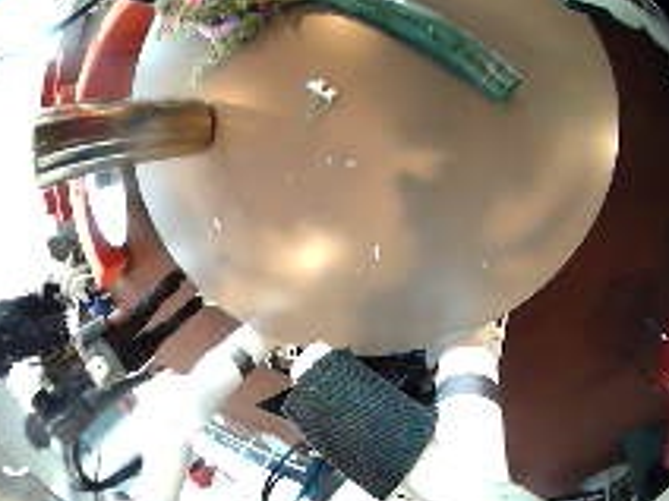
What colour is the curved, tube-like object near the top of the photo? It is dark green.
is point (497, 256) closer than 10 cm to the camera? Nope.
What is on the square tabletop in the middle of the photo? The tabletop is round, not square.
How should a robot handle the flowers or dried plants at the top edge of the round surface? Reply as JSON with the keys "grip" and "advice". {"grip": "gentle", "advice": "Hold them lightly by the base and move slowly so the delicate parts are not crushed."}
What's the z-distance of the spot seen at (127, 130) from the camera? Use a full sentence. The spot seen at (127, 130) lies at roughly 22.6 cm from the camera.
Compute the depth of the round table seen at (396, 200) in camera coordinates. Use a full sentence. From where the picture was taken, the round table seen at (396, 200) is about 29.4 cm away.
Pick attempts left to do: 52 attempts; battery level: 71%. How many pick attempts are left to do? There are 52 attempts left to do.
